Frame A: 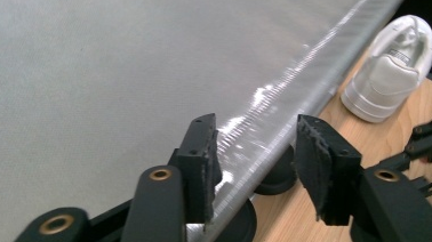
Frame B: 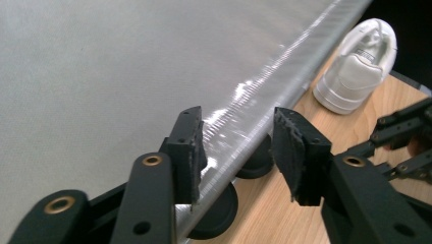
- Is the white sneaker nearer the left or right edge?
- right
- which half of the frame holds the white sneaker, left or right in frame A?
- right
